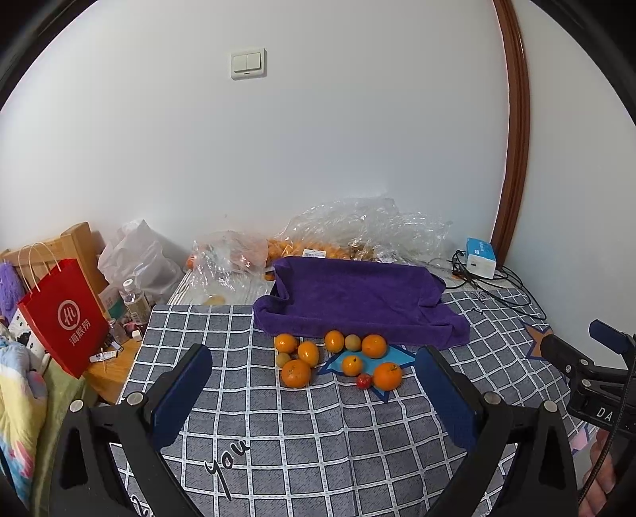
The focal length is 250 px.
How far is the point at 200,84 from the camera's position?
438mm

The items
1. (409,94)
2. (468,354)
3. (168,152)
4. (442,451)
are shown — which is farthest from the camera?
(168,152)

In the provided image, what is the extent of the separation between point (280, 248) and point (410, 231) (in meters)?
0.34

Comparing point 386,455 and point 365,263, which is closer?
point 386,455

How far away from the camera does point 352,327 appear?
380 millimetres

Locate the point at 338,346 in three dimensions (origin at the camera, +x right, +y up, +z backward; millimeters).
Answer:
(37, -109, -364)

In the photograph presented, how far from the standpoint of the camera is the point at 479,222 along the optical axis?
66.3 cm

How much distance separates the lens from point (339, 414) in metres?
0.27

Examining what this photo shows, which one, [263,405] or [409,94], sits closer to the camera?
[263,405]

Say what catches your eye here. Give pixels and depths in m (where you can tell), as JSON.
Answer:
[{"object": "purple towel", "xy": [357, 296], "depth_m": 0.490}, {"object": "red paper bag", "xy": [64, 313]}, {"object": "blue-white box", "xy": [480, 257], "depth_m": 0.550}]

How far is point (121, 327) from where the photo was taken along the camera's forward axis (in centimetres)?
56.1

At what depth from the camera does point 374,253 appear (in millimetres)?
575

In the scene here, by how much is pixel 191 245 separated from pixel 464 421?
2.512 feet

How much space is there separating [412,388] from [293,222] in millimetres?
455

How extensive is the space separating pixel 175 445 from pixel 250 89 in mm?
724

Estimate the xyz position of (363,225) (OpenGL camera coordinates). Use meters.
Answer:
(0.127, 0.131, -0.619)

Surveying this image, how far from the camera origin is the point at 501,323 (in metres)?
0.41

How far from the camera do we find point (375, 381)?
1.017 feet
